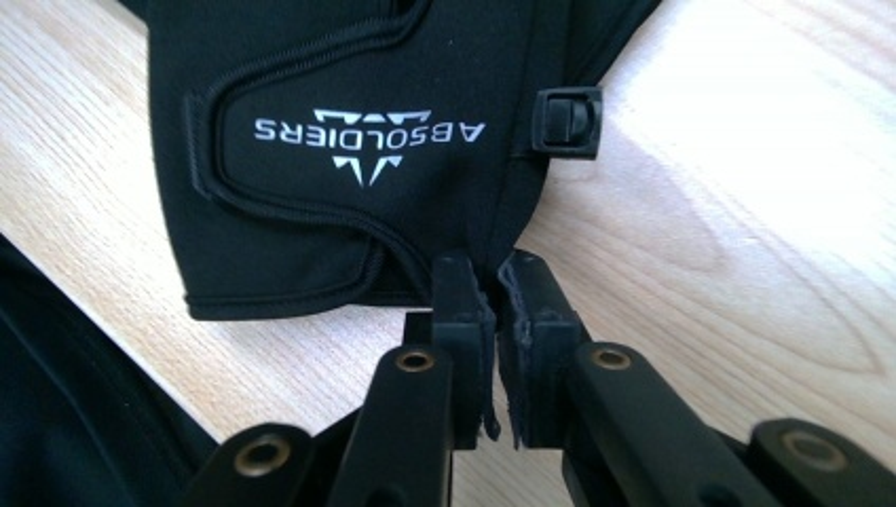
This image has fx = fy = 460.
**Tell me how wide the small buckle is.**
11 mm.

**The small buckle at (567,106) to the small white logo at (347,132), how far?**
38 mm.

